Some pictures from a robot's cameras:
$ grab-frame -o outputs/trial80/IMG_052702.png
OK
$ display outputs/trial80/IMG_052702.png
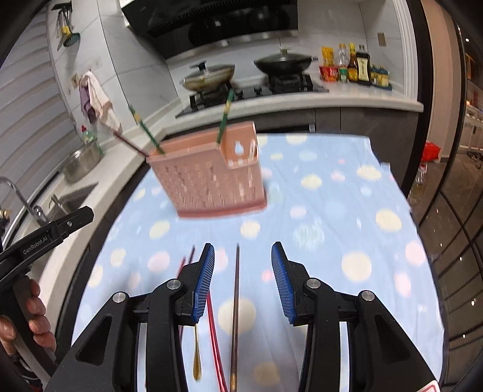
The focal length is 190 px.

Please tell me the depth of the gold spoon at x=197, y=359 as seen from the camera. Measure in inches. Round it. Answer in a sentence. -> The depth is 7 in.
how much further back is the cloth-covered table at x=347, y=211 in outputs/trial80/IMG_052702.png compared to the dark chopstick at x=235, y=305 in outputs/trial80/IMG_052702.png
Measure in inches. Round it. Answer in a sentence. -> The cloth-covered table at x=347, y=211 in outputs/trial80/IMG_052702.png is 3 in farther back.
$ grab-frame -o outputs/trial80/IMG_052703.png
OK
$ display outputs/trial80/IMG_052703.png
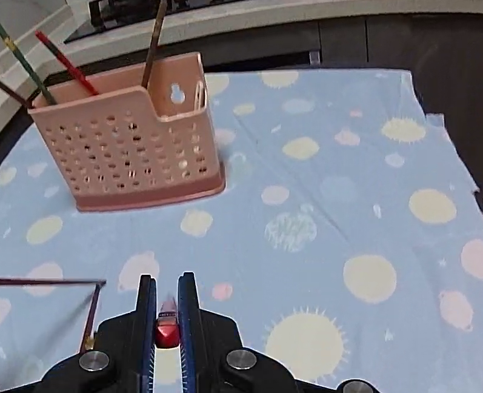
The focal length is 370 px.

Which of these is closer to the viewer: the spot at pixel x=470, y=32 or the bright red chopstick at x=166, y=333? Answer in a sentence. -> The nearer one is the bright red chopstick at x=166, y=333.
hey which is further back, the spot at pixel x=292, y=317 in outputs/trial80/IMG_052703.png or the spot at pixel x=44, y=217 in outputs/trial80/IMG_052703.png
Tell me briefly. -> Looks like the spot at pixel x=44, y=217 in outputs/trial80/IMG_052703.png.
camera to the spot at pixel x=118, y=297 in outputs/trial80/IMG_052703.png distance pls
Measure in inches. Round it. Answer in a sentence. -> It's roughly 13 in from the lens.
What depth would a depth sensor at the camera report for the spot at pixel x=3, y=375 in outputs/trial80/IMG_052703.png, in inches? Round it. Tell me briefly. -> About 11 in.
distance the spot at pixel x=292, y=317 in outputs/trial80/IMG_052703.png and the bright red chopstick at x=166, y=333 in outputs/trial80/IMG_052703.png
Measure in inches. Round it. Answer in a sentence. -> That's roughly 8 in.
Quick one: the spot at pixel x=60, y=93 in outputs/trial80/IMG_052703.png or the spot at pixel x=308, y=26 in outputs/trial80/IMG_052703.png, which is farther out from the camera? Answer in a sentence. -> The spot at pixel x=308, y=26 in outputs/trial80/IMG_052703.png is farther.
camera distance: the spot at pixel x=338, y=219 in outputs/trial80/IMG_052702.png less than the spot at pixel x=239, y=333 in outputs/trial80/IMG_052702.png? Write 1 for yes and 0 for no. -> 0
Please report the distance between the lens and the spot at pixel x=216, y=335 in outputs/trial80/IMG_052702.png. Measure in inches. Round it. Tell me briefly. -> About 8 in from the camera.
